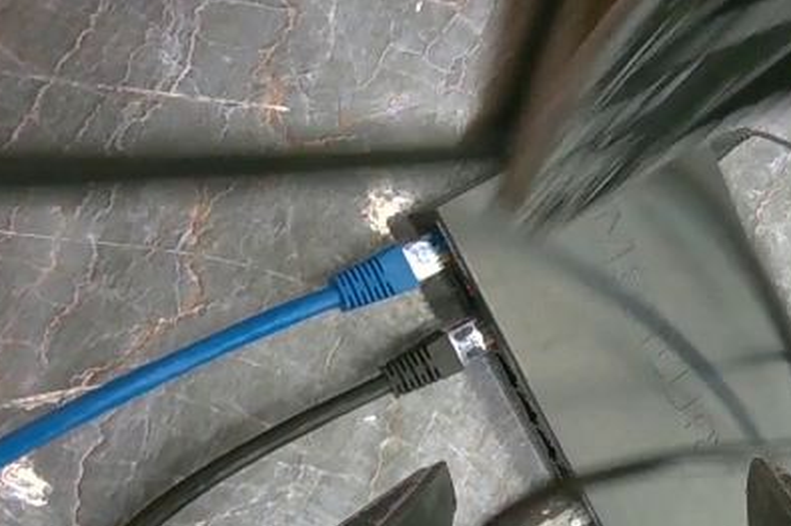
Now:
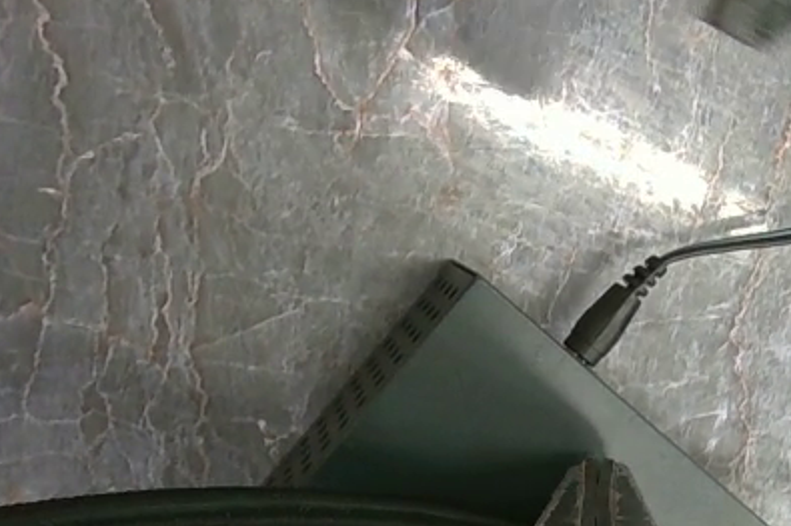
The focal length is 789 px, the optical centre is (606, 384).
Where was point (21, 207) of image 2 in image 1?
out of view
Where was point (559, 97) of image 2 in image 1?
hidden
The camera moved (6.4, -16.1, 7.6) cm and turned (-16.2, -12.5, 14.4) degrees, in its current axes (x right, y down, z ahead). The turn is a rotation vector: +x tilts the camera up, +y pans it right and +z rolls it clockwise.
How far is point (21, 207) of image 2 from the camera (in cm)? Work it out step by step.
Match in image 1: out of view, so can't triangulate
Depth by eye ≈ 12.9 cm
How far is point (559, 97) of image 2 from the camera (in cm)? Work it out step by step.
Match in image 1: hidden, so can't triangulate
Depth by eye ≈ 15.8 cm
